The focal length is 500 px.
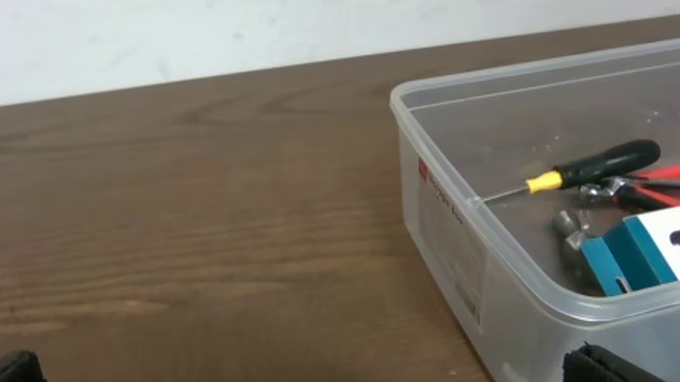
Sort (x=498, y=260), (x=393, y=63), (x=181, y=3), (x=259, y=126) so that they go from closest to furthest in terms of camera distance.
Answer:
1. (x=498, y=260)
2. (x=259, y=126)
3. (x=181, y=3)
4. (x=393, y=63)

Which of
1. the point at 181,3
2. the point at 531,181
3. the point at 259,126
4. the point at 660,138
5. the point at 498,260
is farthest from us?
the point at 181,3

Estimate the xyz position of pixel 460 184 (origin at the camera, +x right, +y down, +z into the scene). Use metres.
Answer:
(0.053, -0.003, 0.221)

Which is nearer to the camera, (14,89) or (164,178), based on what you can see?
(164,178)

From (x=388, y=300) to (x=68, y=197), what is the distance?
10.93 inches

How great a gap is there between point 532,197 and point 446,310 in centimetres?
12.7

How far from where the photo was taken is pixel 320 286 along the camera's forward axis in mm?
310

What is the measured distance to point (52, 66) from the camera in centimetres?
52.9

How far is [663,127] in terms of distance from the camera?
390mm

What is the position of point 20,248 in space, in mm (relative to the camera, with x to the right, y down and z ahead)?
(-231, 42, 349)

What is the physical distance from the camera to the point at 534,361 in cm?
20.2

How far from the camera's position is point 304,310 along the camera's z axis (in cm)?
29.4

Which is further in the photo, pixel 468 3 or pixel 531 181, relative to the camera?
pixel 468 3

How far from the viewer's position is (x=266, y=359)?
0.878 feet

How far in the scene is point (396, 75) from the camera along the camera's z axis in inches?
22.17

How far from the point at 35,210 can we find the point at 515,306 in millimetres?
366

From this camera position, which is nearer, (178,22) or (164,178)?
(164,178)

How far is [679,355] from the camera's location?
0.709 ft

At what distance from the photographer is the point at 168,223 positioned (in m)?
0.365

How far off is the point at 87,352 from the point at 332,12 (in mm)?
438

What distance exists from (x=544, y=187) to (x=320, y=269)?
6.68 inches

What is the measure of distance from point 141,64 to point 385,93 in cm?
27.6

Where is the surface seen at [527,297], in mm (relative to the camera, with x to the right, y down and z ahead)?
(68, 39, 181)
